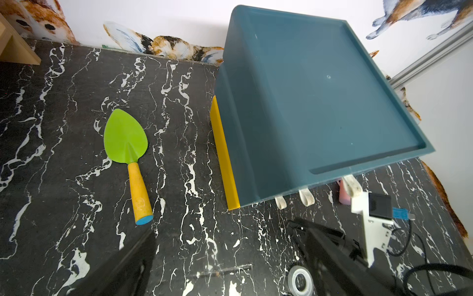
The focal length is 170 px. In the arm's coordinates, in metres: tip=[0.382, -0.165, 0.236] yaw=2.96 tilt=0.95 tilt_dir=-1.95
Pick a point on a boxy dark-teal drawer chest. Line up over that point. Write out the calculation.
Boxy dark-teal drawer chest: pixel (320, 89)
Spot straight below the gripper: (197, 233)
Error right in the image ≈ 0.099 m
Error up in the image ≈ 0.129 m
Image right, in the arm's axes = (cos(yaw), sin(yaw)) = (cos(2.96), sin(2.96)) = (-0.984, 0.181)
Image up, in the arm's axes = (-sin(yaw), cos(yaw)) = (-0.181, -0.984)
Move = error right × image right + error up × image up = 0.099 × (-0.984, 0.181) + 0.129 × (-0.181, -0.984) = (-0.121, -0.109) m
Goal = tip + move = (0.382, -0.165) + (-0.121, -0.109) = (0.261, -0.274) m
Distance to move = √((-0.121)² + (-0.109)²) = 0.163 m
Already lined up (within 0.02 m)? 0.163 ≥ 0.02, so no
